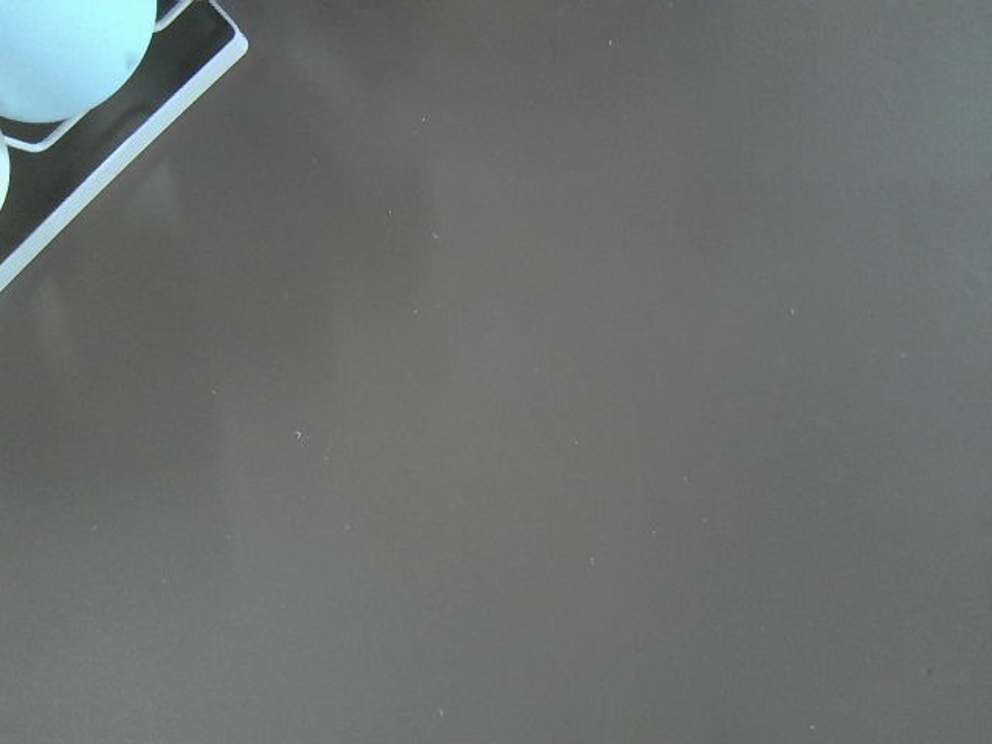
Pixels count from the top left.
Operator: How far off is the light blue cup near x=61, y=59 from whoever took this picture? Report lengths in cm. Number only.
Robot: 21.3
